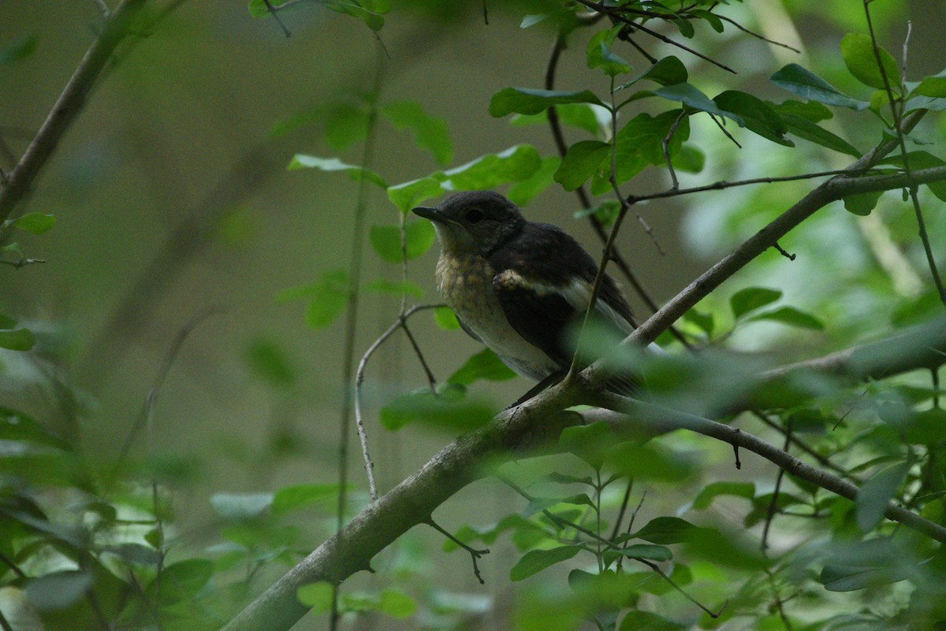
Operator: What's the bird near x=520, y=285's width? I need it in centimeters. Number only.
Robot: 6.0
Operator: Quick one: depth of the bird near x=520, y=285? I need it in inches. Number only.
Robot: 19.3
